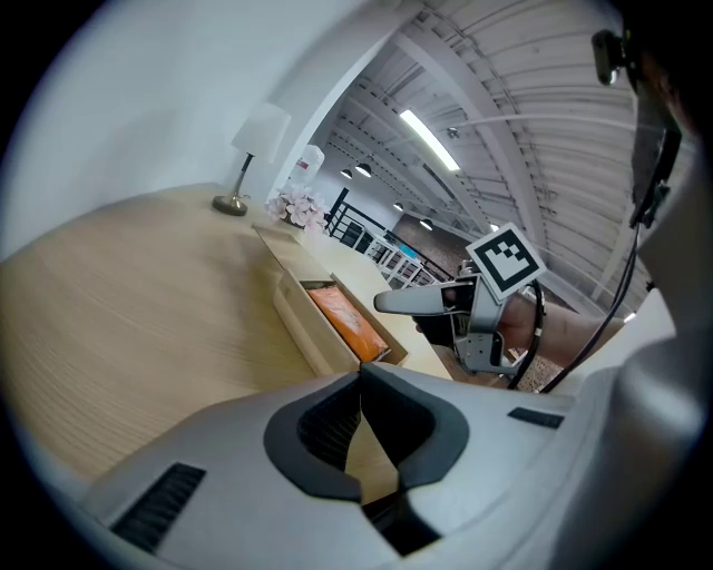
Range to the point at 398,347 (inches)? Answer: 10.5 inches, roughly.
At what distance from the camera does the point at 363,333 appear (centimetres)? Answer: It's 24.7 centimetres away.
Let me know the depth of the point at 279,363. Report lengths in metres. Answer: 0.202 metres or so.
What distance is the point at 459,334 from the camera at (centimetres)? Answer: About 18.4 centimetres from the camera.
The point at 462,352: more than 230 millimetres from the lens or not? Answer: no
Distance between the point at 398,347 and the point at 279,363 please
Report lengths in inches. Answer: I get 7.3 inches.
